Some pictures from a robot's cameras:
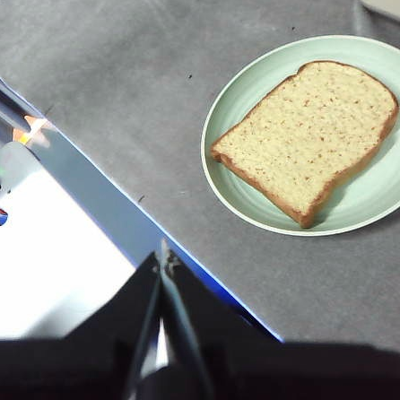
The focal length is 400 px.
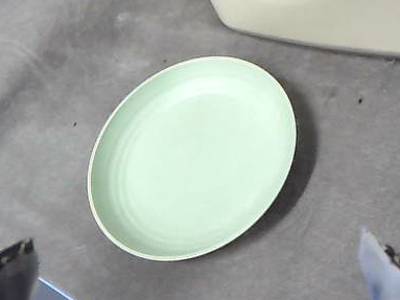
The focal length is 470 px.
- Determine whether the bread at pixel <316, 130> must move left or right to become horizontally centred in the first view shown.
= left
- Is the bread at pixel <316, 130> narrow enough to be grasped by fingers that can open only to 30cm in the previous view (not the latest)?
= Yes
